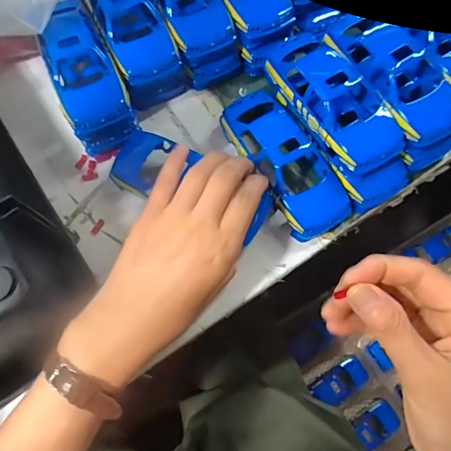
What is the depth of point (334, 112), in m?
0.316
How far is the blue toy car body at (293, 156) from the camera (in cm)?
33.1
